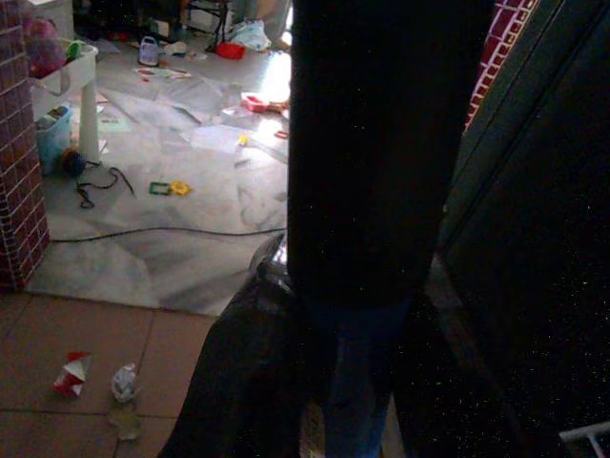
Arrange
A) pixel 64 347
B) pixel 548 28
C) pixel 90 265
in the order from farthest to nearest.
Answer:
pixel 90 265
pixel 64 347
pixel 548 28

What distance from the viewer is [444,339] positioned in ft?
0.198

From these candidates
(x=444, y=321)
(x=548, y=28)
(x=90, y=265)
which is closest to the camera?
(x=444, y=321)

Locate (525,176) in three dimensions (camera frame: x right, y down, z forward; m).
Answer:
(0.447, -0.099, 0.795)

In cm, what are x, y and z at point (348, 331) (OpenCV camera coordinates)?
(0.7, 1.8, 6.6)

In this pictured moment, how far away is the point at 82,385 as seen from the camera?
2.566 feet

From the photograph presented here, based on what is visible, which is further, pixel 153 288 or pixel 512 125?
pixel 153 288

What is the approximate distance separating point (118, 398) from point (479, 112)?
90.9cm

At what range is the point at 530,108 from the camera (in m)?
0.738

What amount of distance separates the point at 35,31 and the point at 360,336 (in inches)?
44.82

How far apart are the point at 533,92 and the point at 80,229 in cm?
115.8

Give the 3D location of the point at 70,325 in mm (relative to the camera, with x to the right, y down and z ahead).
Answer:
(-529, 224, 870)

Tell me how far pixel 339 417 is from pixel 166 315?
0.966m

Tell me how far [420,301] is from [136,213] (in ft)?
4.226

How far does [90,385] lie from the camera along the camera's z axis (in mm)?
789

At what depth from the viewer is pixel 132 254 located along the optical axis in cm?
109.0

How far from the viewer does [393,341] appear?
2.72 inches

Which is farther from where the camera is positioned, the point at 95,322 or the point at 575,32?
the point at 95,322

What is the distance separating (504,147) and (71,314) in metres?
1.012

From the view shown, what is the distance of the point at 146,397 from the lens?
0.801 meters

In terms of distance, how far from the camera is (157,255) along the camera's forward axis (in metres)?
1.113

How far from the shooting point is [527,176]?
0.792m

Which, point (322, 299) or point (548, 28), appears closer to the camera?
point (322, 299)
